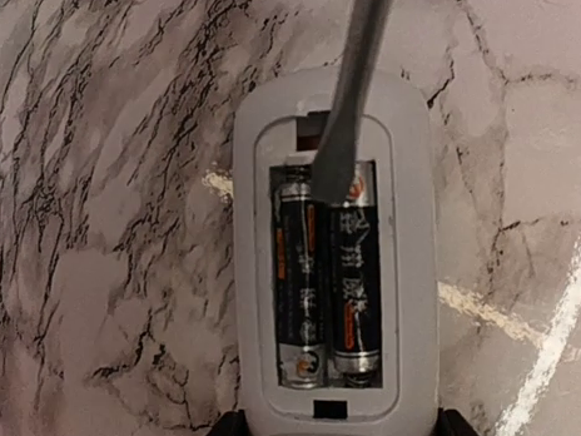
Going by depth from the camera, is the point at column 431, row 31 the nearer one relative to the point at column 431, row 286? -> no
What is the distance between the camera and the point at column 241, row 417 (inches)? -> 3.5 inches
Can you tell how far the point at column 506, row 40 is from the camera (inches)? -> 4.0 inches
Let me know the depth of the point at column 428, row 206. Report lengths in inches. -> 3.2 inches
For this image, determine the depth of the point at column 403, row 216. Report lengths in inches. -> 3.1 inches
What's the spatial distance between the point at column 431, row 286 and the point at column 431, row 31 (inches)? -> 2.9 inches
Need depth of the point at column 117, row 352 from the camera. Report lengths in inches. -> 4.6 inches
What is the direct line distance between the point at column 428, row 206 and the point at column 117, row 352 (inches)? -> 3.8 inches
